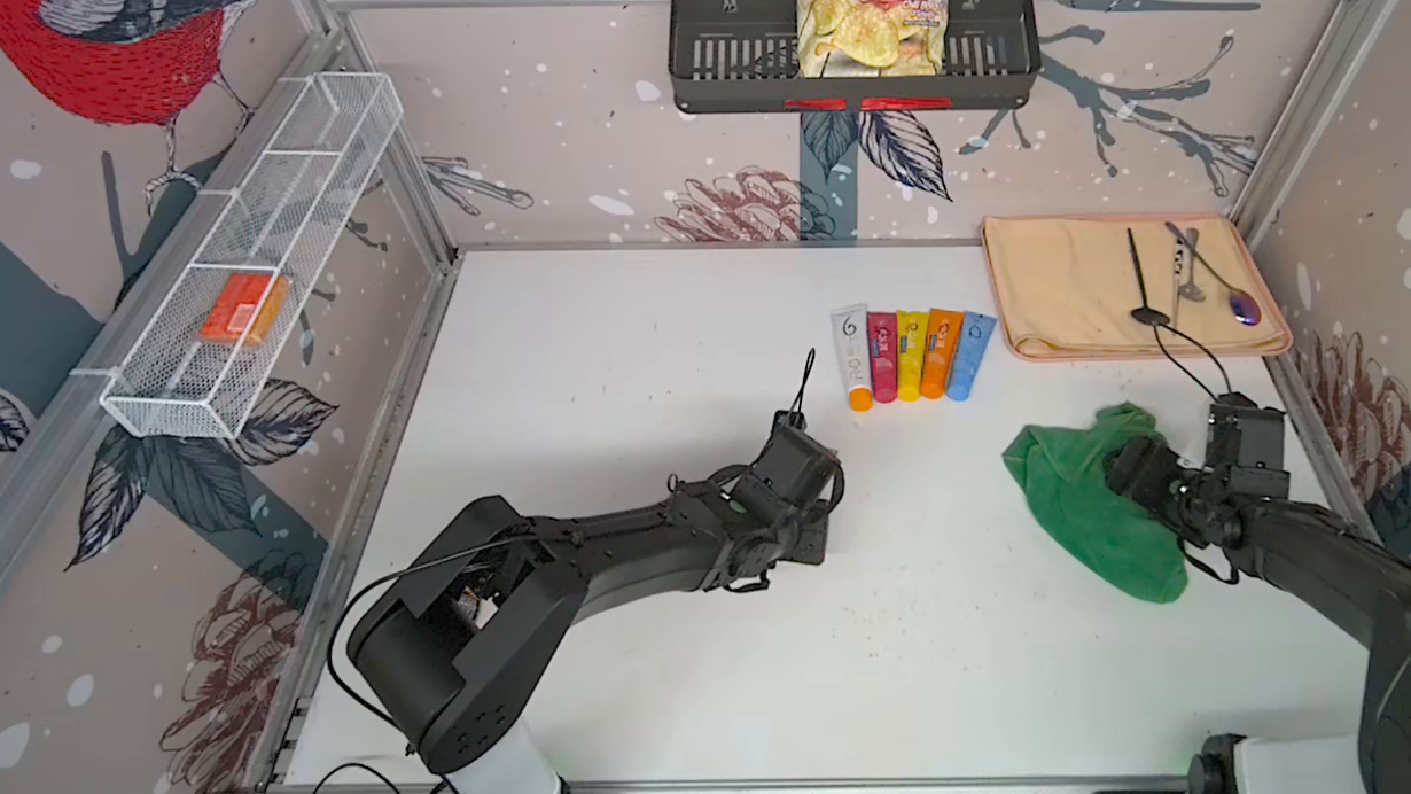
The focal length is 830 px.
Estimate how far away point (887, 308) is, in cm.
115.3
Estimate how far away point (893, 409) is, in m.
1.04
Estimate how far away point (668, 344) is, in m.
1.12
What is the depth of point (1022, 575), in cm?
90.6
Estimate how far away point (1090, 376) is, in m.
1.08
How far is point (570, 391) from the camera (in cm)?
107.2
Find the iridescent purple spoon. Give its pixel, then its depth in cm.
(1245, 310), 114.7 cm
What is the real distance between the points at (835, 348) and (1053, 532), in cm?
35.5
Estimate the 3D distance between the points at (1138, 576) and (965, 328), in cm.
37.1
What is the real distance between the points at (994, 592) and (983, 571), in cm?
2.4
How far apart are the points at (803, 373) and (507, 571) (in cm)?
32.4
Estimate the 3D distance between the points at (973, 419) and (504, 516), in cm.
67.0
